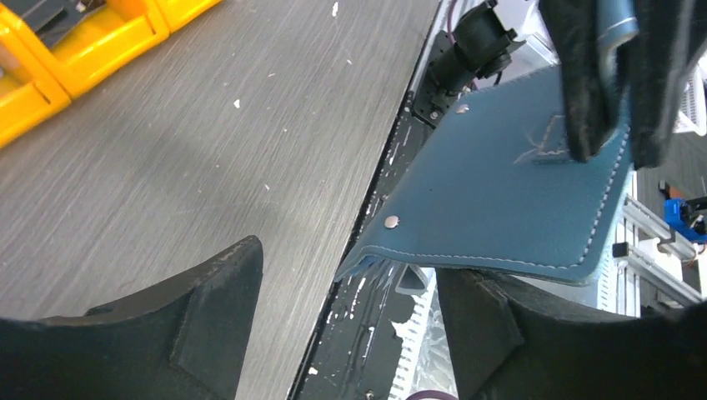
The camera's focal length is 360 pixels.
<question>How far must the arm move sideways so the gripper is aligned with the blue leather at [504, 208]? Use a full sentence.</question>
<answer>In the left-right direction, the blue leather at [504, 208] is displaced from the claw by 5.0 centimetres to the right.</answer>
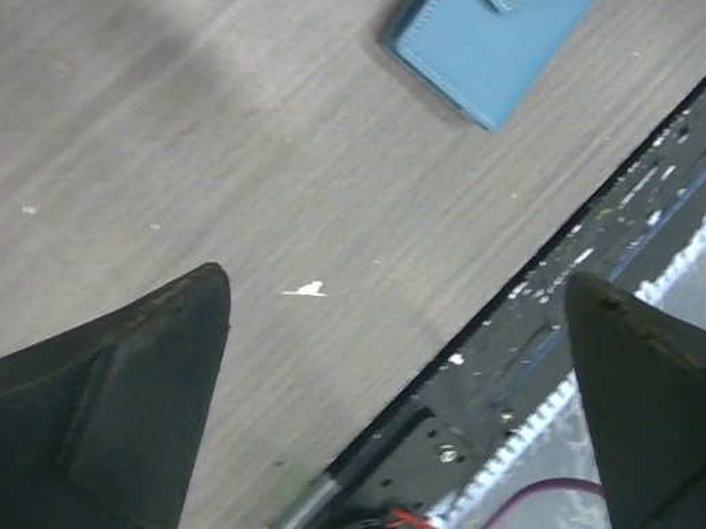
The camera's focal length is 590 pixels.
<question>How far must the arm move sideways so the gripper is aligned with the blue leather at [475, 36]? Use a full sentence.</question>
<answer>In the left-right direction, the blue leather at [475, 36] is displaced from the claw by 3.4 centimetres to the right.</answer>
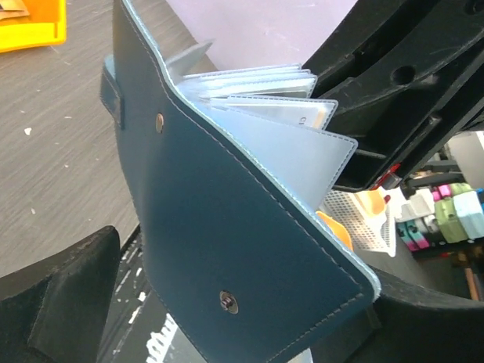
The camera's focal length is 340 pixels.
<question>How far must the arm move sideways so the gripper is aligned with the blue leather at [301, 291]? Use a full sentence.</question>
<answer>In the left-right direction, the blue leather at [301, 291] is displaced from the claw by 2.4 centimetres to the right.</answer>
